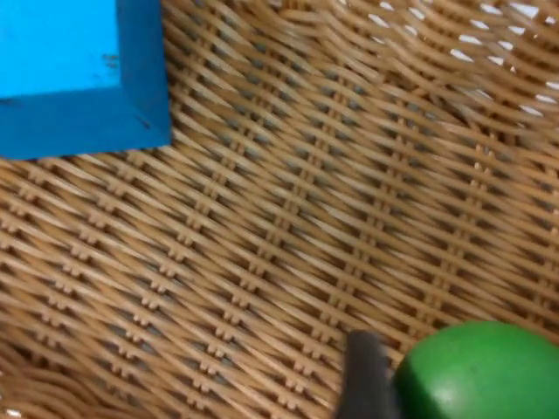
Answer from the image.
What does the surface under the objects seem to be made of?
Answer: It seems to be made of woven wicker or rattan.
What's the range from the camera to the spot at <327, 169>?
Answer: 6.7 inches
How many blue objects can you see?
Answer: Just one.
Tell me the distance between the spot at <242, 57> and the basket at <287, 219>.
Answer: 2.2 inches
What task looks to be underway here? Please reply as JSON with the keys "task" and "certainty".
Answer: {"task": "picking up or placing objects in a woven basket", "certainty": "medium"}
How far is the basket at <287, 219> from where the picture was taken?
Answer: 6.7 inches
